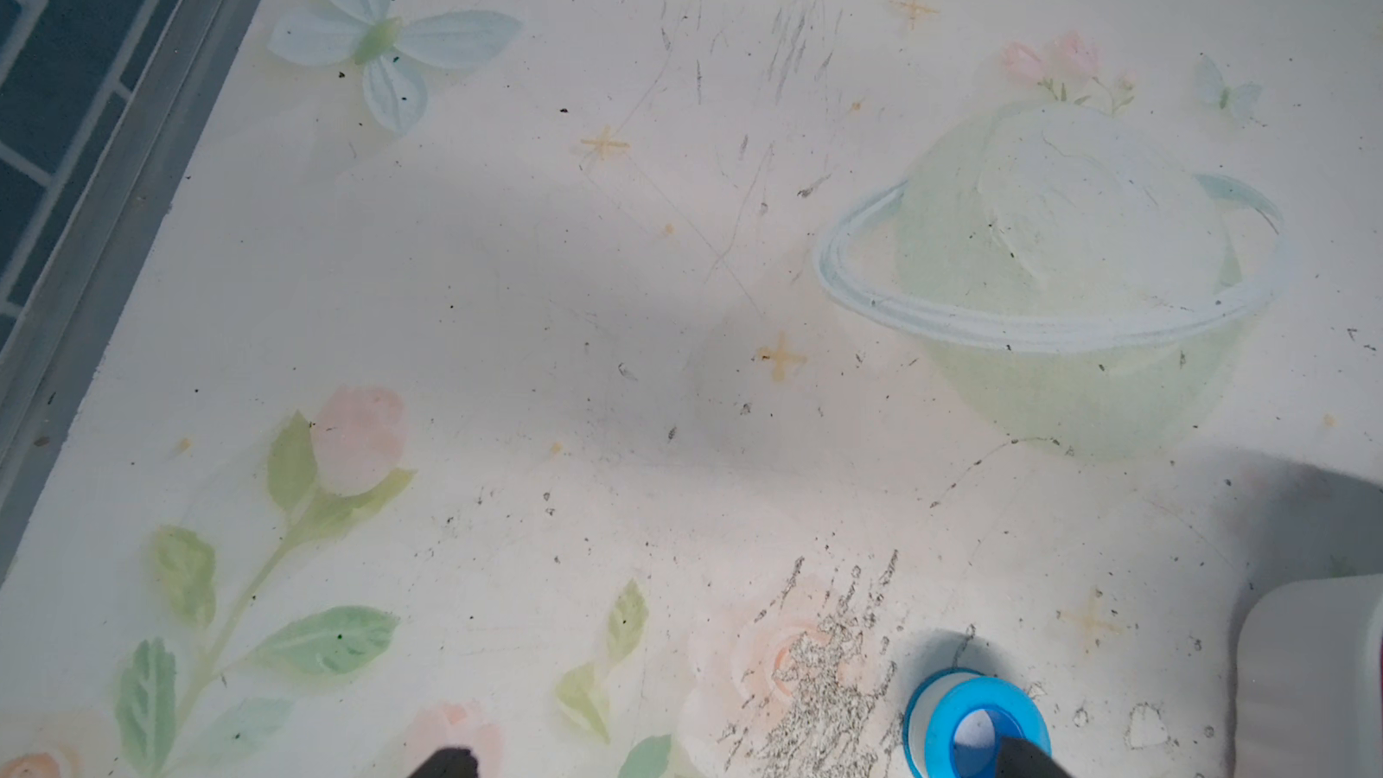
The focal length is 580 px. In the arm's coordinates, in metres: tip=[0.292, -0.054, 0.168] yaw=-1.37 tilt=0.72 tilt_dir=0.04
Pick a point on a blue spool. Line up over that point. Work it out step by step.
Blue spool: pixel (965, 700)
Spot straight below the gripper: (679, 641)
Gap right in the picture ≈ 0.117 m
Gap up in the picture ≈ -0.022 m
Picture right, in the arm's axes = (cos(yaw), sin(yaw)) = (cos(-1.37), sin(-1.37)) = (0.199, -0.980)
Picture up, in the arm's axes = (-sin(yaw), cos(yaw)) = (0.980, 0.199)
Move = gap right × picture right + gap up × picture up = 0.117 × (0.199, -0.980) + (-0.022) × (0.980, 0.199) = (0.002, -0.119) m
Target = tip + move = (0.292, -0.054) + (0.002, -0.119) = (0.294, -0.173) m
Distance to move = √(0.002² + (-0.119)²) = 0.119 m
Lined up before the move (within 0.02 m)? 0.119 ≥ 0.02, so no
